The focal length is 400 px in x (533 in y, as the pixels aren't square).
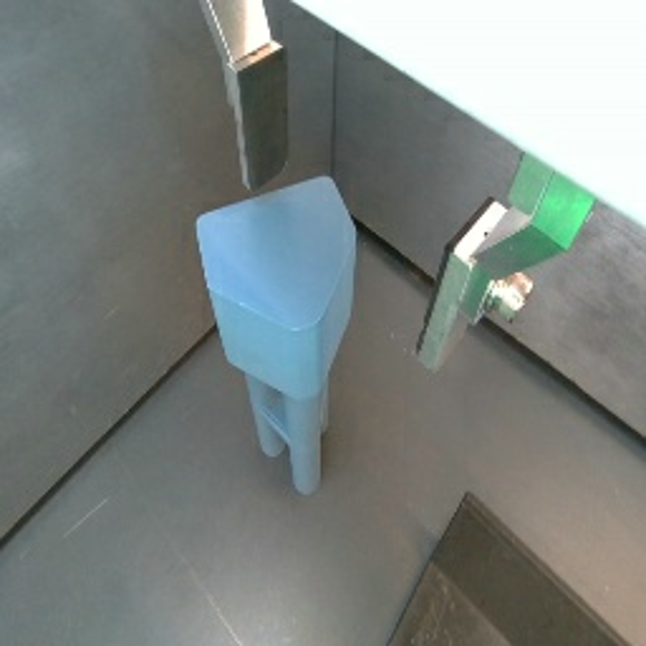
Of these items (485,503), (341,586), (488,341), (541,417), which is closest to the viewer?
(341,586)

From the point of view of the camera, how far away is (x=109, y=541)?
25.4cm

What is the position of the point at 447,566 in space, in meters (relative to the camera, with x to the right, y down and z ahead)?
(0.079, 0.108, 0.236)

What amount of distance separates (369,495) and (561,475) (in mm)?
134

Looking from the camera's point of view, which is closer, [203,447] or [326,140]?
[203,447]

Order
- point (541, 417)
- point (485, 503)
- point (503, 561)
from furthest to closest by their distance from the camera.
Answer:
point (541, 417)
point (485, 503)
point (503, 561)

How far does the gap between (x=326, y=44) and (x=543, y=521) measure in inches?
13.84

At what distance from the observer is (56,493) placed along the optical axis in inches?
10.55

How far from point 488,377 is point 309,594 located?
179 millimetres

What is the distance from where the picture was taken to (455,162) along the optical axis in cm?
33.2

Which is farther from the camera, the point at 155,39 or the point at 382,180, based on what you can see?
the point at 382,180

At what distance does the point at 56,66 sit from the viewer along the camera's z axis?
0.259m

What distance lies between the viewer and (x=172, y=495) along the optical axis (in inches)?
10.52

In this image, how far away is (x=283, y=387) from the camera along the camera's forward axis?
173 millimetres

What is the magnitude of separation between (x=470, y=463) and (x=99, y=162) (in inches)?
11.95

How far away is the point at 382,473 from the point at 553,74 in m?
0.235

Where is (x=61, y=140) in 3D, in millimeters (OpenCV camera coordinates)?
(-170, -93, 262)

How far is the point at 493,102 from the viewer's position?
0.231 ft

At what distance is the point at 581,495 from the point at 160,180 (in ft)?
1.124

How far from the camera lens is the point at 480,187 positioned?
12.71 inches

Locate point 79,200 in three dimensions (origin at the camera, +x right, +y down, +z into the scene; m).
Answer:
(-0.161, -0.064, 0.268)

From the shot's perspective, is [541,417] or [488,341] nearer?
[541,417]

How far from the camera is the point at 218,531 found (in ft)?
0.841
